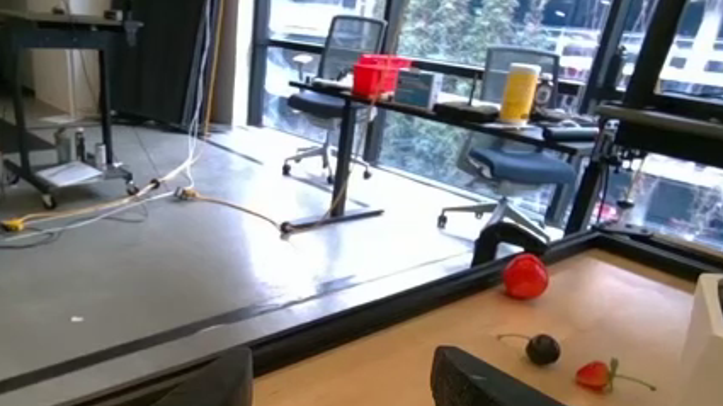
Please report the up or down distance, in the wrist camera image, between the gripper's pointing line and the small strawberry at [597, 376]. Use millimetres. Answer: 162 down
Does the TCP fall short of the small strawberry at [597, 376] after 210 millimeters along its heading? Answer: yes
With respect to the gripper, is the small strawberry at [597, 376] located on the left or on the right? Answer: right
